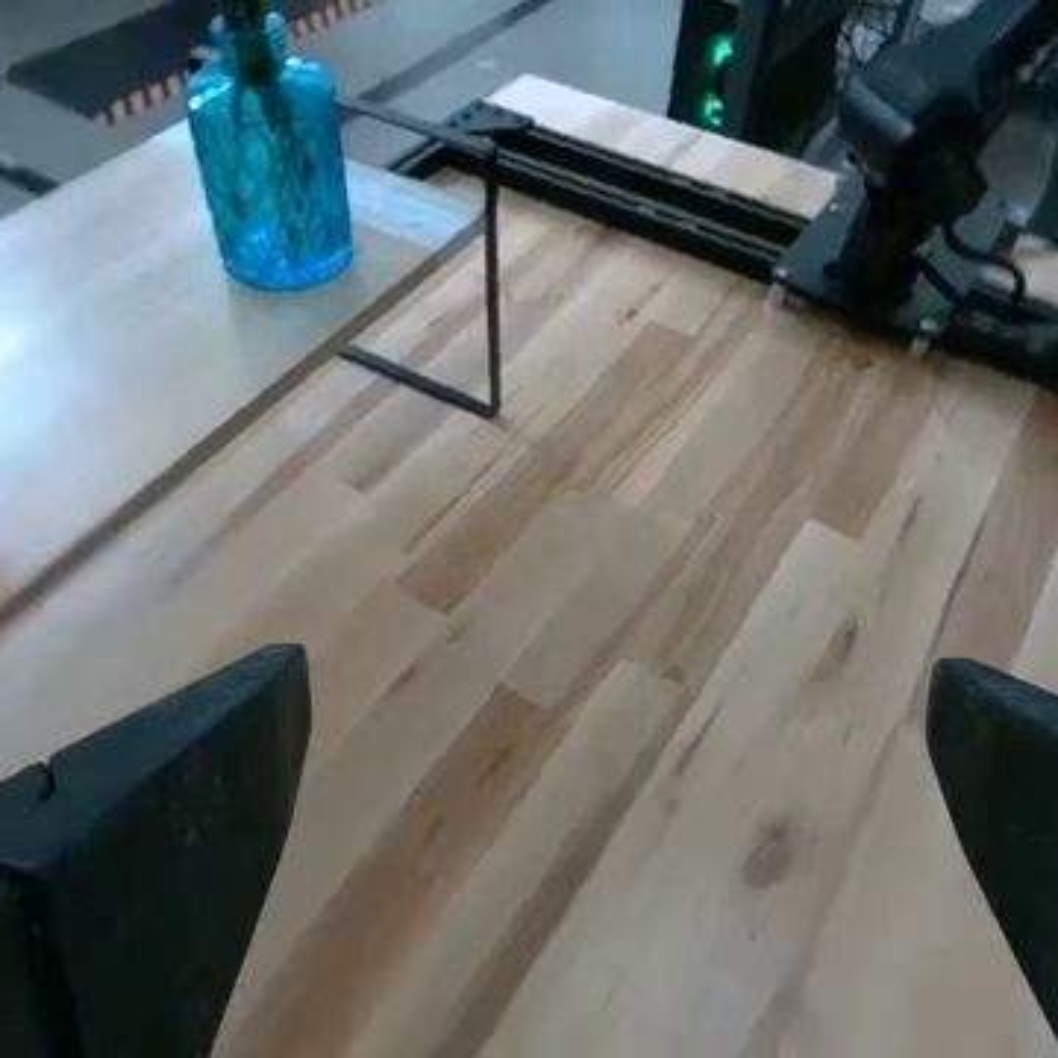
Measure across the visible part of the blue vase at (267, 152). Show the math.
Physical size: about 6.1 cm
Opposite edges: (201, 163), (340, 142)
Size in pixels = sqrt((340 - 201)^2 + (163 - 142)^2) = 141 px
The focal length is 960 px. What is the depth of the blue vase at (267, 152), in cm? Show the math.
Depth = focal length * physical size / size in pixels = 960 * 6.1 / 141 = 41.5 cm
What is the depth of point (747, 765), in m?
0.458
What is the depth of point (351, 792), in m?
0.442
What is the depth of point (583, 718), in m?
0.471
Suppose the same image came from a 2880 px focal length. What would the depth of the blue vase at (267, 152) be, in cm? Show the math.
Depth = focal length * physical size / size in pixels = 2880 * 6.1 / 141 = 124.6 cm
